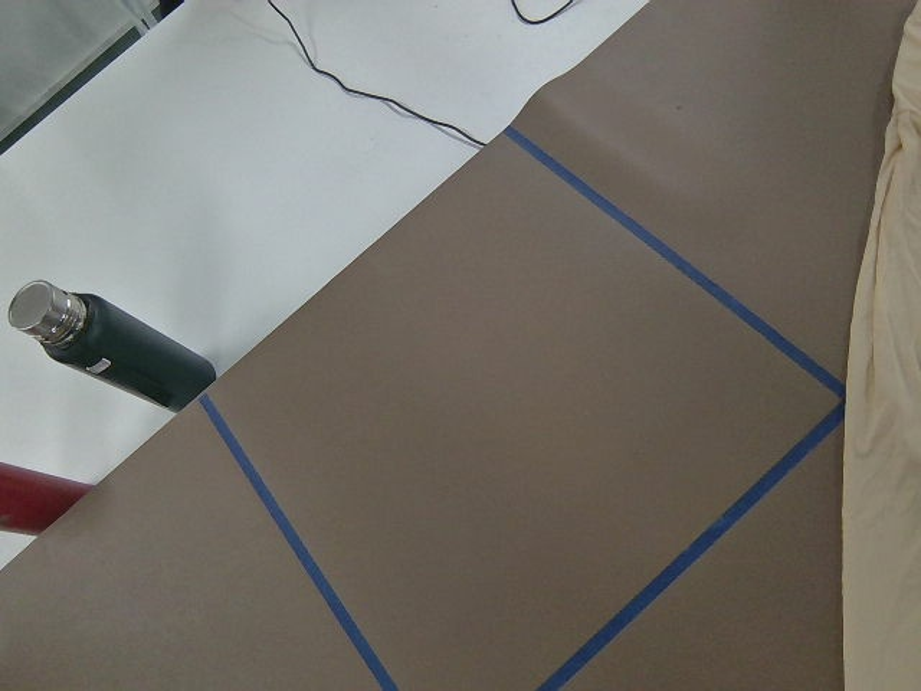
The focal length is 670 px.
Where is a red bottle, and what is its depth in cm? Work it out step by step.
Location: (29, 506)
Edge pixels: (31, 535), (46, 474)
Apparent size = √((46 − 31)² + (535 − 474)²) = 63 px
Actual size ≈ 5.9 cm
Distance from the camera = focal length × actual size ÷ apparent size = 670 × 5.9 ÷ 63 = 62.7 cm
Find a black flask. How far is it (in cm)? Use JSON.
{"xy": [108, 351], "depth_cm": 63.2}
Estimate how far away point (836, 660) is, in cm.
44.1
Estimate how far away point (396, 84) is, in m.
0.882
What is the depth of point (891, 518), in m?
0.460
